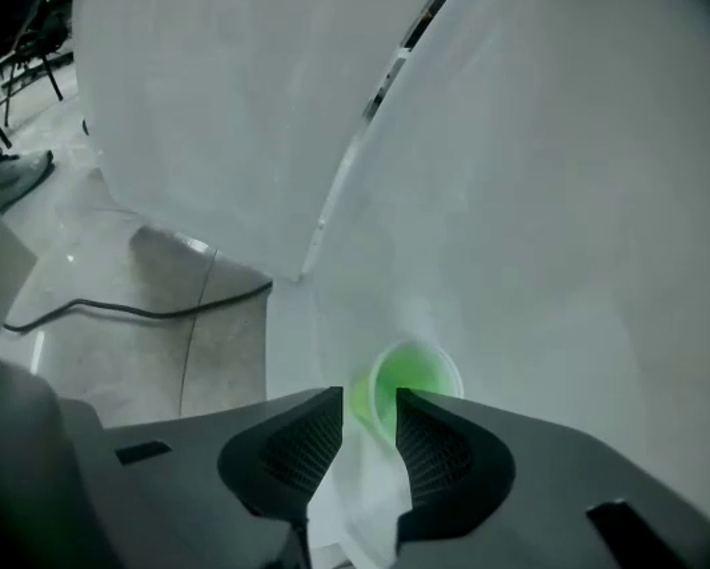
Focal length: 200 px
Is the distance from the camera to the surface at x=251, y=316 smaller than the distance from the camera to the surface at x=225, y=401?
no
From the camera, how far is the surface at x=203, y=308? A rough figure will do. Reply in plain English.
In camera coordinates, the surface at x=203, y=308 has a depth of 21 centimetres.
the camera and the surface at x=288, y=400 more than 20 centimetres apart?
no
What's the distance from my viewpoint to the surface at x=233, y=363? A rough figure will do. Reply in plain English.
The surface at x=233, y=363 lies at roughly 20 centimetres from the camera.
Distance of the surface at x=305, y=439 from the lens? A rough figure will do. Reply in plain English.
From the viewpoint of this photo, the surface at x=305, y=439 is 7 centimetres away.
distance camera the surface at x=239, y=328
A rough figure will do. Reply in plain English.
The camera sees the surface at x=239, y=328 at a depth of 21 centimetres.
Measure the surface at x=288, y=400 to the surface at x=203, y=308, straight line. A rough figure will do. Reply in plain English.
Measured in 3D, the distance from the surface at x=288, y=400 to the surface at x=203, y=308 is 20 centimetres.
